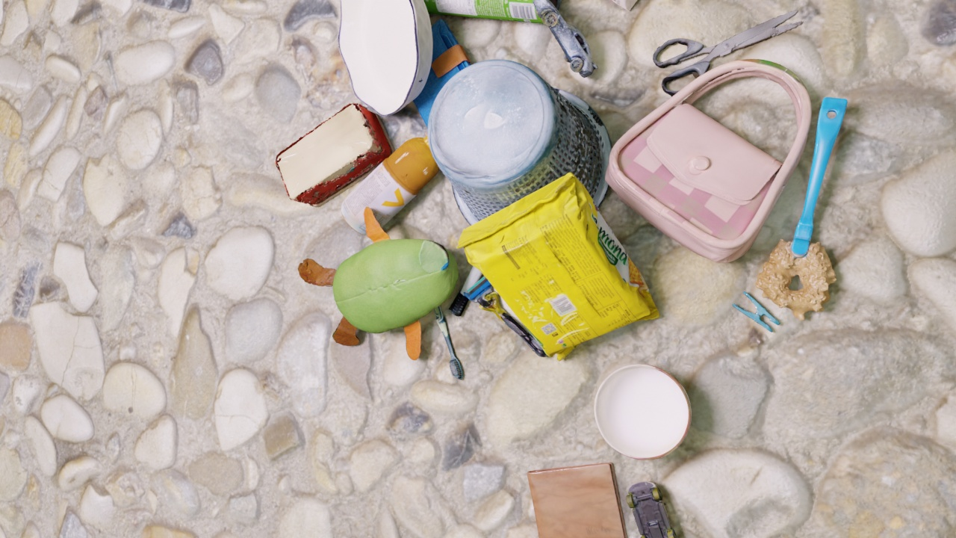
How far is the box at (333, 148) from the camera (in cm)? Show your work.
Edges: (285, 189), (381, 121)
Real size ≈ 17.7 cm
Size in the image = √((381 − 285)² + (189 − 121)²) = 118 px
Focal length ≈ 690 px
Distance = focal length × real size ÷ size in the image = 690 × 17.7 ÷ 118 = 103.5 cm
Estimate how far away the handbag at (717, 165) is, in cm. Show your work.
Edges: (770, 62), (666, 235)
Real size ≈ 24.2 cm
Size in the image = √((770 − 666)² + (235 − 62)²) = 202 px
Distance = focal length × real size ÷ size in the image = 690 × 24.2 ÷ 202 = 82.7 cm
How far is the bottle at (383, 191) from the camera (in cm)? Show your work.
Edges: (348, 225), (430, 149)
Real size ≈ 16.1 cm
Size in the image = √((430 − 348)² + (225 − 149)²) = 112 px
Distance = focal length × real size ÷ size in the image = 690 × 16.1 ÷ 112 = 99.2 cm
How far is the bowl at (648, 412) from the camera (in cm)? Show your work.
Edges: (593, 411), (690, 411)
Real size ≈ 11.9 cm
Size in the image = 690 − 593 = 97 px
Distance = focal length × real size ÷ size in the image = 690 × 11.9 ÷ 97 = 84.6 cm
